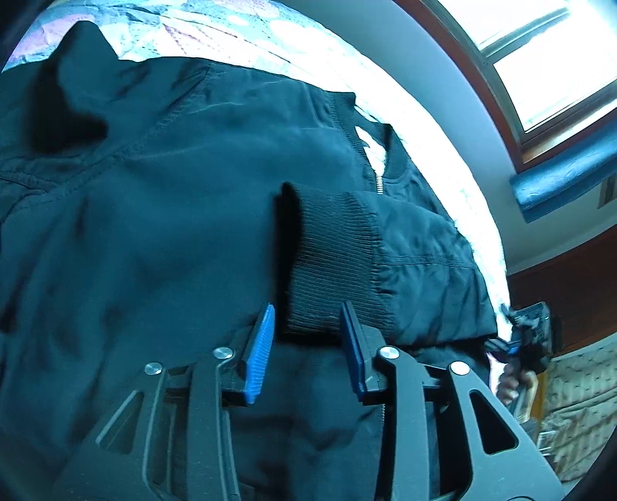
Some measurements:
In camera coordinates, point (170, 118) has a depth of 0.115 m.
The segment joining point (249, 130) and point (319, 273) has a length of 0.113 m.
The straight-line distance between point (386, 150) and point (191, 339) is 0.310 m.
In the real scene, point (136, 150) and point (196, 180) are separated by 0.041 m, point to point.
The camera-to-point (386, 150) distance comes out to 0.292 m.
